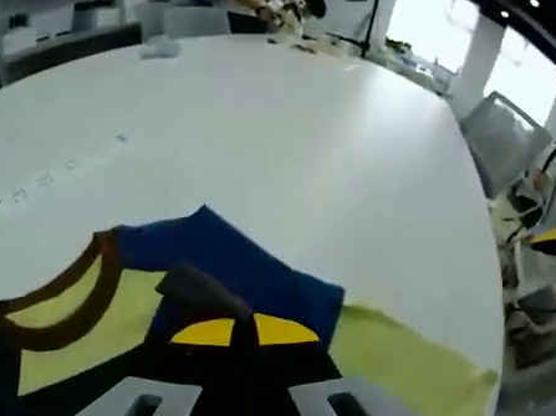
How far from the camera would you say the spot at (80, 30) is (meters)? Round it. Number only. 1.31
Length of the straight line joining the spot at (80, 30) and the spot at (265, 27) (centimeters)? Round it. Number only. 155
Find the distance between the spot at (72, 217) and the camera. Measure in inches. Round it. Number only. 8
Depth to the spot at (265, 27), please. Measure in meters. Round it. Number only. 1.32
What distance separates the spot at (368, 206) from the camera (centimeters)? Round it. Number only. 33
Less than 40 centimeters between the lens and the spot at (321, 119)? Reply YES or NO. NO
